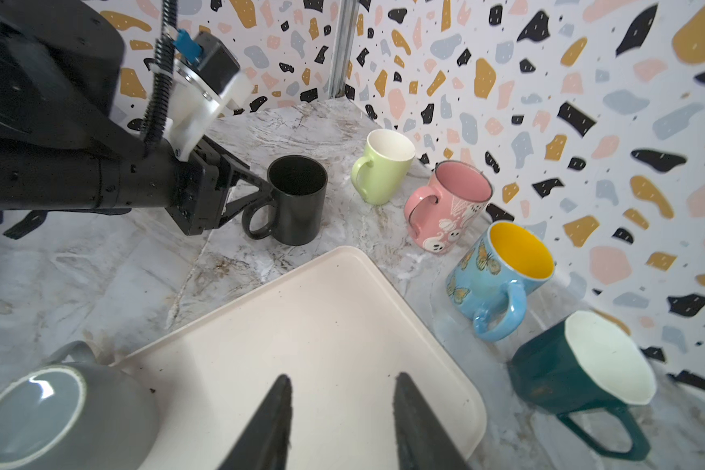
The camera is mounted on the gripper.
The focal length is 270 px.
**Question:** Compared with the green mug at (380, 169), is the grey mug at (72, 421) on the right or the left in the picture?
(a) right
(b) left
**Answer:** (b) left

**Question:** Does the width of the green mug at (380, 169) exceed 19 centimeters?
(a) Yes
(b) No
**Answer:** (b) No

**Question:** Could you check if the grey mug at (72, 421) is to the left or right of the black mug at (296, 174) in this image?
(a) right
(b) left
**Answer:** (b) left

